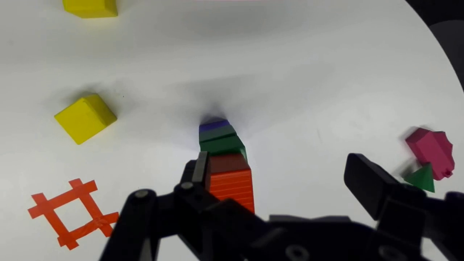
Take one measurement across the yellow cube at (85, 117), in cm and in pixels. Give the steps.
True size ≈ 4.9 cm
Edge pixels: (75, 102), (96, 133)
Apparent size = √((96 − 75)² + (133 − 102)²) = 37 px
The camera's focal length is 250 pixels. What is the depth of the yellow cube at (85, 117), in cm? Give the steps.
Distance = focal length × true size ÷ apparent size = 250 × 4.9 ÷ 37 = 33.1 cm
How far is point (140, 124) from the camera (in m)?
0.400
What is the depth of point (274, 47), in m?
0.399
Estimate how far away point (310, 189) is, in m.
0.465
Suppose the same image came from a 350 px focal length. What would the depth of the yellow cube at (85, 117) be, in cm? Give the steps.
Distance = focal length × true size ÷ apparent size = 350 × 4.9 ÷ 37 = 46.4 cm
